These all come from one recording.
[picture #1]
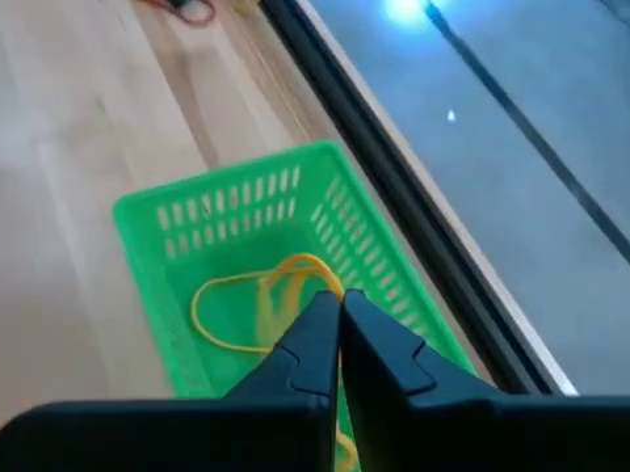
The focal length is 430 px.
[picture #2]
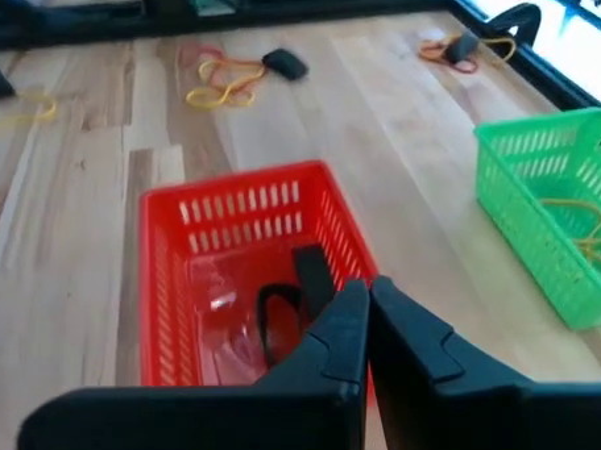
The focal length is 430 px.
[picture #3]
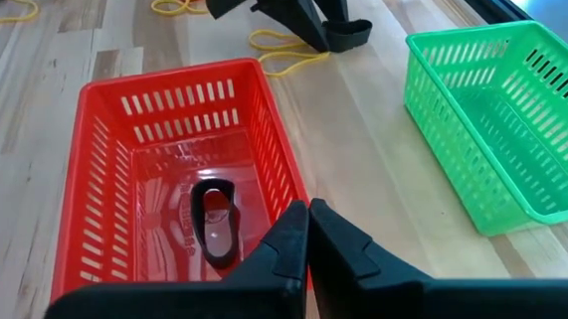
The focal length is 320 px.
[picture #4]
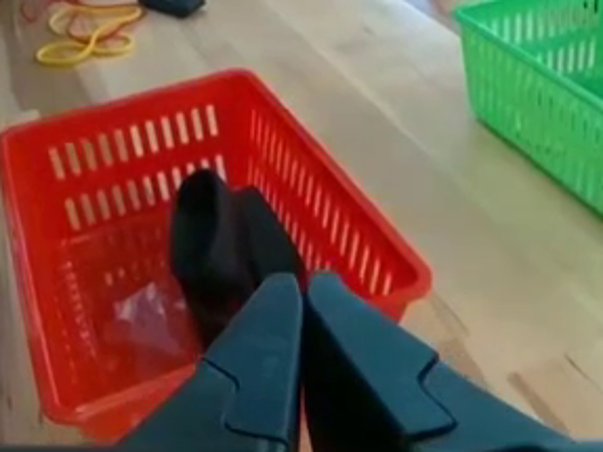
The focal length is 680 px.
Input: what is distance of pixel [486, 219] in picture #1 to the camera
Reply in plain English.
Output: Pixel [486, 219] in picture #1 sits about 144.6 centimeters away.
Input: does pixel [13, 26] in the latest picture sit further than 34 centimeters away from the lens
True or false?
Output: true
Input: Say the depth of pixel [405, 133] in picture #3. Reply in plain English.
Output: Somewhere near 25.7 centimeters.
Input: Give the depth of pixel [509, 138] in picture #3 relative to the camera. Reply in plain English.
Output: The depth is 25.4 centimeters.
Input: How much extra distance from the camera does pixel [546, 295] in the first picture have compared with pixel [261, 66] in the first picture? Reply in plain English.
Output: It's 104.8 centimeters farther away.
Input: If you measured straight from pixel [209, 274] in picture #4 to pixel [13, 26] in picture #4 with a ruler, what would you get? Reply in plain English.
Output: About 35.6 centimeters.
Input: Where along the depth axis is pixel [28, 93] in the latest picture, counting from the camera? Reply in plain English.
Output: 41.0 centimeters.
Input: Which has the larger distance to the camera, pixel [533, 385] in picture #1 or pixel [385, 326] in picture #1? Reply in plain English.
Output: Pixel [533, 385] in picture #1 is further.
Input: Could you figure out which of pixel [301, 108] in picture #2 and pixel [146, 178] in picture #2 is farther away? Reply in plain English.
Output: Pixel [301, 108] in picture #2.
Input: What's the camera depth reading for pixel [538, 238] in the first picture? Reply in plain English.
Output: 146.0 centimeters from the camera.
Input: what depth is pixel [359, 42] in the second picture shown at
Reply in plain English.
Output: It's roughly 50.9 centimeters from the lens.
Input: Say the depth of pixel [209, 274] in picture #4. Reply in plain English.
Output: Close to 23.9 centimeters.
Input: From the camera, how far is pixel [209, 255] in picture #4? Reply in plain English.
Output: Looks like 24.1 centimeters.
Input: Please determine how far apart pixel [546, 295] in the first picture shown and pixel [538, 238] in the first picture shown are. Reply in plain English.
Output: roughly 20.9 centimeters
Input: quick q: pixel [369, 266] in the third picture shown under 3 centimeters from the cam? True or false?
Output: false
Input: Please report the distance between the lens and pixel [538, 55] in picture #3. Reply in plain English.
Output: About 24.8 centimeters from the camera.
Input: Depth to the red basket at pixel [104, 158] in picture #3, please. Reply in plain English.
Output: The camera is 19.5 centimeters from the red basket at pixel [104, 158] in picture #3.
